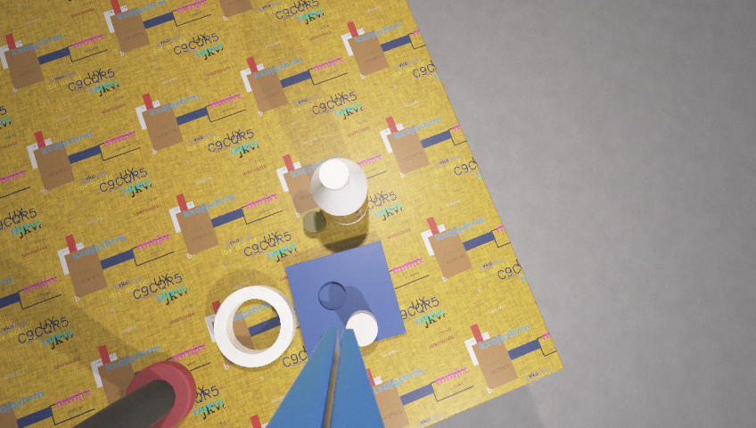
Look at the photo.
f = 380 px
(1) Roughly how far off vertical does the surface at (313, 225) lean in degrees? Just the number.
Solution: 90
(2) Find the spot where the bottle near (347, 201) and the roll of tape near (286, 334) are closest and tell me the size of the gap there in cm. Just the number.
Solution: 13
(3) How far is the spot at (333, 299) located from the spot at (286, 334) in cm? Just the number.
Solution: 8
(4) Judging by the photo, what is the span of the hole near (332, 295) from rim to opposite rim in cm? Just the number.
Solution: 4
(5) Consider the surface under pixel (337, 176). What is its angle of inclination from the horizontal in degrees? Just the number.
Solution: 0
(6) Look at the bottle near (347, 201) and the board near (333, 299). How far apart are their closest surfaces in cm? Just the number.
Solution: 4
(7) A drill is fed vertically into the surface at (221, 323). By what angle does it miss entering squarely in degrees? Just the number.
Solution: 1
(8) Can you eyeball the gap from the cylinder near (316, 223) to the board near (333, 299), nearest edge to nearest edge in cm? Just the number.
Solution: 4
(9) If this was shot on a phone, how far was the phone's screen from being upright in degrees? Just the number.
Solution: 83
